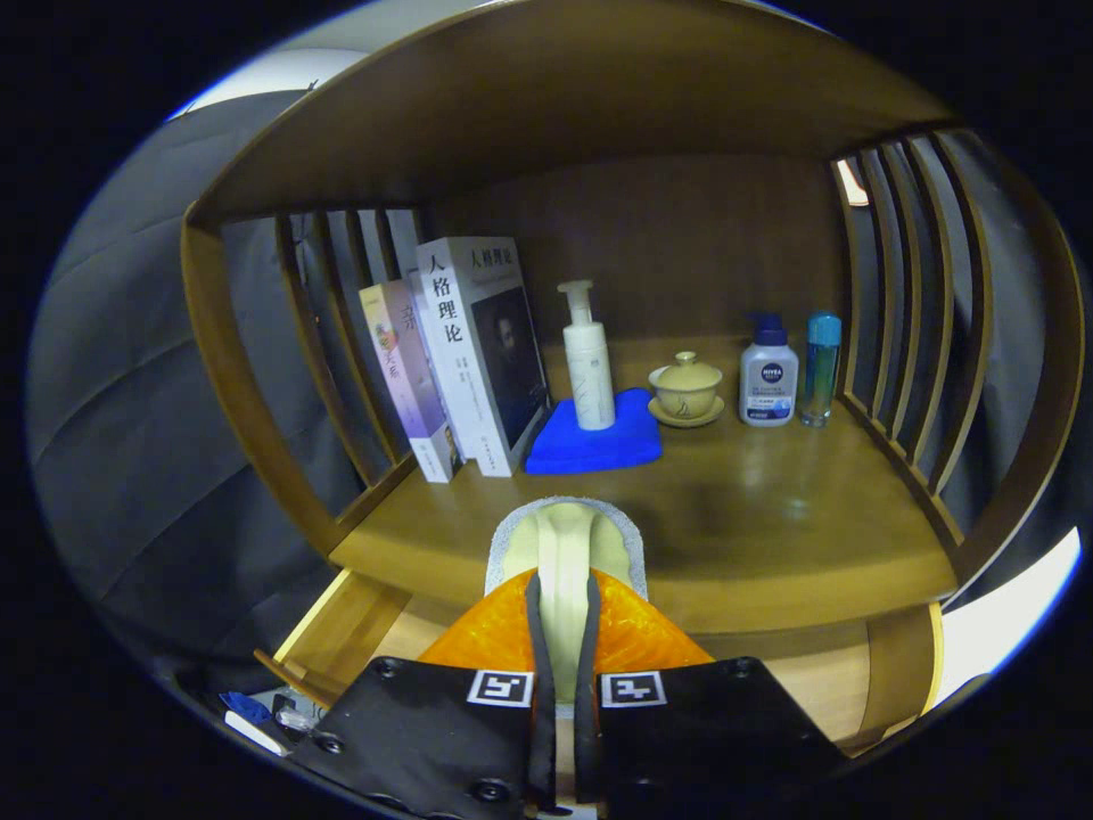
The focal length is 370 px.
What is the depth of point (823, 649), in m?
0.218
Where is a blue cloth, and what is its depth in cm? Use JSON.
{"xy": [570, 451], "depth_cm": 36.3}
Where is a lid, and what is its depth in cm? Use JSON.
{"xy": [687, 374], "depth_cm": 38.3}
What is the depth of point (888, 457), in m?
0.268
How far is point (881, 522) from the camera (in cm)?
20.9
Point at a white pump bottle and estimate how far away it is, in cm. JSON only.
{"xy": [586, 351], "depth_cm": 37.0}
